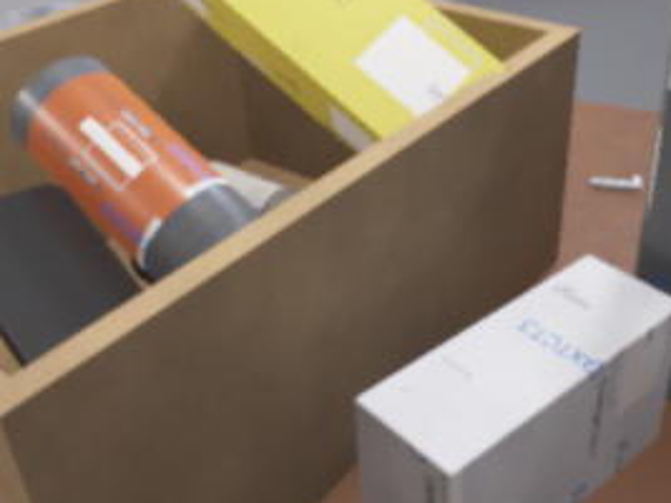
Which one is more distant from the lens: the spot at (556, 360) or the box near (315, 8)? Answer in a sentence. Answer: That's the box near (315, 8).
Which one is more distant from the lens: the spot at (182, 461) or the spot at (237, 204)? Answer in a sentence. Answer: That's the spot at (237, 204).
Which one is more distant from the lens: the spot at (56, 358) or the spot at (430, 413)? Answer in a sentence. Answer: That's the spot at (430, 413).
